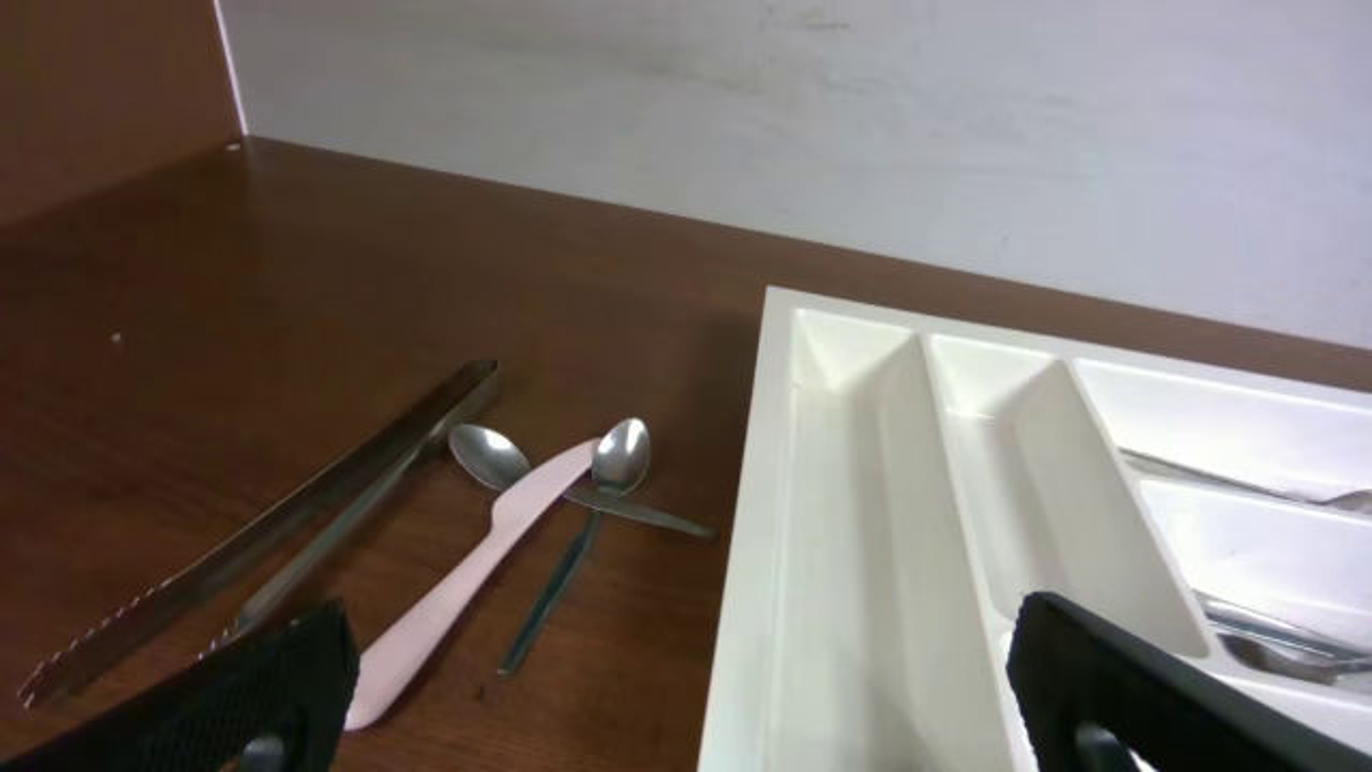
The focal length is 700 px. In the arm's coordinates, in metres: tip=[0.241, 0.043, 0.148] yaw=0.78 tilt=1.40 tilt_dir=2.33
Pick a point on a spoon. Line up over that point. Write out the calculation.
Spoon: at (622, 451)
Spot straight below the gripper: below the picture
Offset right in the picture ≈ -0.014 m
Offset up in the picture ≈ 0.192 m
Picture right, in the arm's axes = (cos(yaw), sin(yaw)) = (cos(0.78), sin(0.78)) = (0.711, 0.703)
Picture up, in the arm's axes = (-sin(yaw), cos(yaw)) = (-0.703, 0.711)
Move = offset right × picture right + offset up × picture up = -0.014 × (0.711, 0.703) + 0.192 × (-0.703, 0.711) = (-0.145, 0.127) m
Goal = tip + move = (0.241, 0.043) + (-0.145, 0.127) = (0.096, 0.170) m
Distance to move = √((-0.145)² + 0.127²) = 0.193 m
Lined up before the move (within 0.02 m)? 0.193 ≥ 0.02, so no
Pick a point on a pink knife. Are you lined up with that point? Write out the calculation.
Pink knife: at (393, 657)
Spot straight below the gripper: below the picture
Offset right in the picture ≈ -0.088 m
Offset up in the picture ≈ 0.089 m
Picture right, in the arm's axes = (cos(yaw), sin(yaw)) = (cos(0.78), sin(0.78)) = (0.711, 0.703)
Picture up, in the arm's axes = (-sin(yaw), cos(yaw)) = (-0.703, 0.711)
Move = offset right × picture right + offset up × picture up = -0.088 × (0.711, 0.703) + 0.089 × (-0.703, 0.711) = (-0.125, 0.001) m
Goal = tip + move = (0.241, 0.043) + (-0.125, 0.001) = (0.116, 0.044) m
Distance to move = √((-0.125)² + 0.001²) = 0.125 m
Lined up (within 0.02 m)? 0.125 ≥ 0.02, so no
